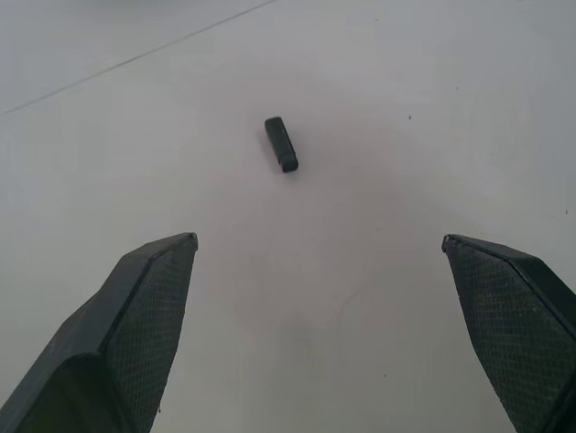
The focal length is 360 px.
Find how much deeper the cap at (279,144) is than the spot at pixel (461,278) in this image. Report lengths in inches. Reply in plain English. 4.0 inches.
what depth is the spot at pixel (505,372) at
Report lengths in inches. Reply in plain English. I'd estimate 2.9 inches.
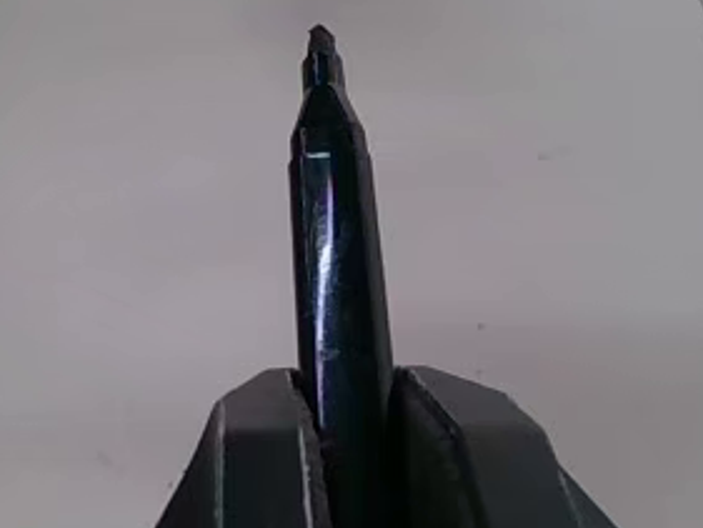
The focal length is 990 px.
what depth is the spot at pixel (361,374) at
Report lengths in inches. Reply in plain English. I'd estimate 3.6 inches.
